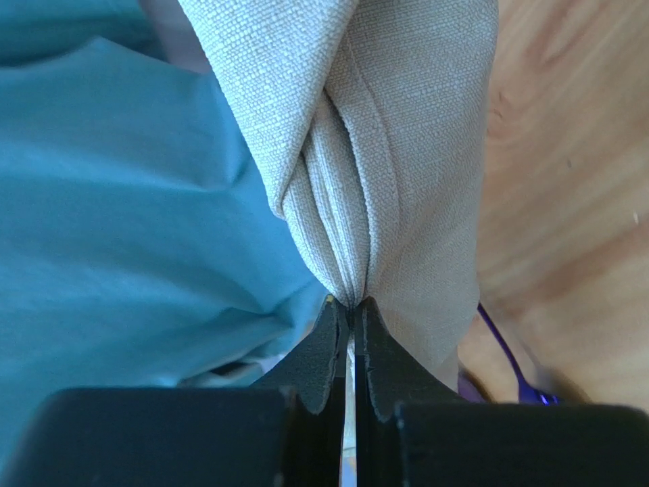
The napkin at pixel <395, 152> has a depth from the camera of 0.12 m.
In this photo, of point <622, 203> and point <101, 91>, the one closer to the camera is point <622, 203>.
The estimated depth of point <130, 396> from the camera is 0.03 m.
From where the picture was taken, point <323, 233> is about 0.12 m away.
